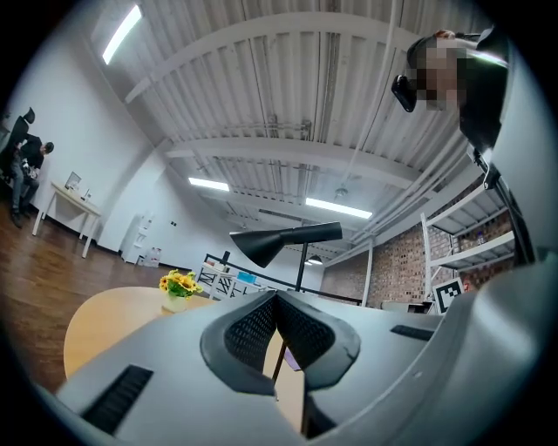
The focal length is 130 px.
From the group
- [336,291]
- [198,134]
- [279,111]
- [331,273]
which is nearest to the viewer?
[279,111]

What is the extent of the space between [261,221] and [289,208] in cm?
189.7

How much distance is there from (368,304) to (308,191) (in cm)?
293.7

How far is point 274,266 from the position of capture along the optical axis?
17.141ft

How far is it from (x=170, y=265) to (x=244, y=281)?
9.595 ft

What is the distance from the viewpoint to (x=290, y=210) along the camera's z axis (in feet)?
11.229

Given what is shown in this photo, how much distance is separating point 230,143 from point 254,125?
1.680ft

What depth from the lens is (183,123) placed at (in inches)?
73.41

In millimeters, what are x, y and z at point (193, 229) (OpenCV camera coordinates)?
(-2933, 214, 4122)

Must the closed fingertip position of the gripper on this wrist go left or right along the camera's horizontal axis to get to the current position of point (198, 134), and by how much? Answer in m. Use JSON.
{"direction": "left", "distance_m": 1.580}

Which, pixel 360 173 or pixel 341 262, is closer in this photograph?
pixel 360 173

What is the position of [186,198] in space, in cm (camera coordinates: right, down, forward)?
(-283.1, -77.8, 357.3)

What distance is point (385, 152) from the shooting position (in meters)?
1.449

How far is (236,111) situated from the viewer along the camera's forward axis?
155.4 centimetres

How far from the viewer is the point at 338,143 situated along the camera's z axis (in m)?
1.632

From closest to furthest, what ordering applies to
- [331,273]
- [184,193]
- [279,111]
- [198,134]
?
[279,111] < [198,134] < [184,193] < [331,273]

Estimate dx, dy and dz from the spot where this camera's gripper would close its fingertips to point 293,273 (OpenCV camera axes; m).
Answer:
(0.599, 1.968, 4.952)

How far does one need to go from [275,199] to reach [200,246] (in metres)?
3.465

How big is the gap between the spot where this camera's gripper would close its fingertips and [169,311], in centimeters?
64.7

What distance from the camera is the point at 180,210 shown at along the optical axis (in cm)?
348.9

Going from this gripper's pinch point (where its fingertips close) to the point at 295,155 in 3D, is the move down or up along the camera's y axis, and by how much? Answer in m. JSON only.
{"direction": "up", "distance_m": 0.990}

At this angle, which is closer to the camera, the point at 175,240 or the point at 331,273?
the point at 175,240

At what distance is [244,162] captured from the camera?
2.549 meters

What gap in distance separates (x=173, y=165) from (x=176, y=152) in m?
0.850

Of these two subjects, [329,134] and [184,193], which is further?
[184,193]

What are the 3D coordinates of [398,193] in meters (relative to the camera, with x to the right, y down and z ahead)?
(2.226, -0.551, 1.938)

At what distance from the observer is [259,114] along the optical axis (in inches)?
61.06
